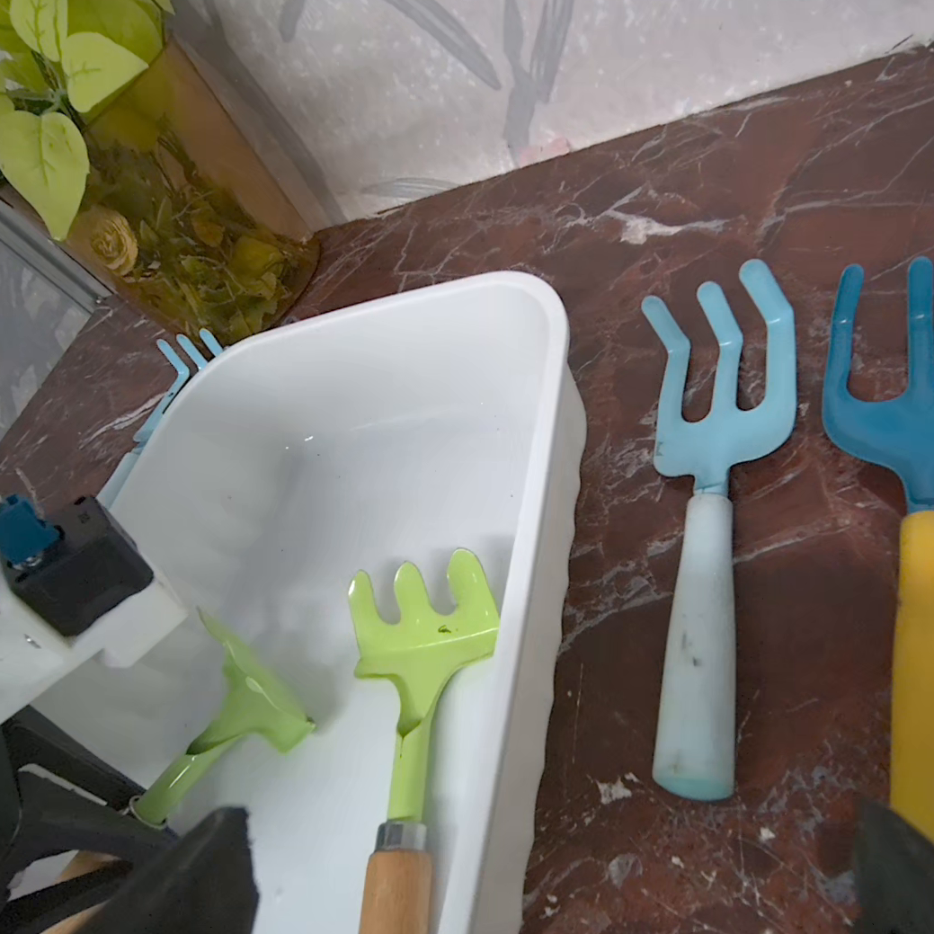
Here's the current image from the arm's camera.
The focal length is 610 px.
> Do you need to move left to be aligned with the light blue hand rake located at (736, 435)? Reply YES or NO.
NO.
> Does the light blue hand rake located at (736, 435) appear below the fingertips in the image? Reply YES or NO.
NO.
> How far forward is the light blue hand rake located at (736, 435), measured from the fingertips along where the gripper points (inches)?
7.0
